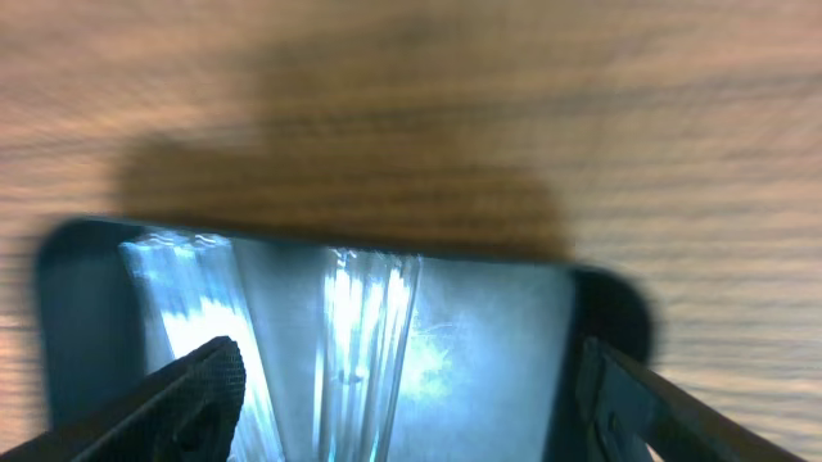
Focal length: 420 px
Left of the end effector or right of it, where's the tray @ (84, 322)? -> left
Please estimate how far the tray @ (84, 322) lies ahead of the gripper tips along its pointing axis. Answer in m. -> 0.04 meters
